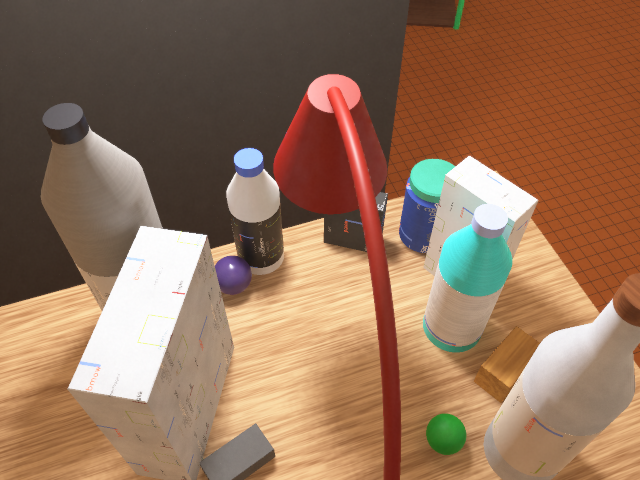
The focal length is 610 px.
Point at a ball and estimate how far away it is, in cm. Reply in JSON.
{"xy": [233, 274], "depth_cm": 70.2}
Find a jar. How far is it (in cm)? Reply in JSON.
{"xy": [422, 202], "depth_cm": 69.8}
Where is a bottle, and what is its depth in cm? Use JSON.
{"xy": [255, 213], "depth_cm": 65.8}
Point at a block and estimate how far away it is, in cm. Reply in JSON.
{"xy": [506, 364], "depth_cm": 63.6}
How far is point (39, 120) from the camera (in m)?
0.939
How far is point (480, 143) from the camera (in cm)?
182.5
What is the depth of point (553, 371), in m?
0.458
